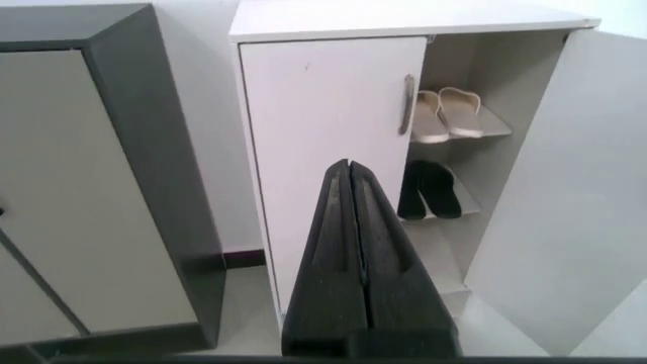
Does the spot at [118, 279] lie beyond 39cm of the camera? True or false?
true

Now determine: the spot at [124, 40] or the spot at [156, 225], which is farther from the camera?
spot at [156, 225]

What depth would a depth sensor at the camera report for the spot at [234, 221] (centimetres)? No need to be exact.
97

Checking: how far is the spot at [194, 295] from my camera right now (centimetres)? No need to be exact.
73

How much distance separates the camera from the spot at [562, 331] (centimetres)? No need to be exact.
65

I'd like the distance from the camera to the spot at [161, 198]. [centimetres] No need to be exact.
59

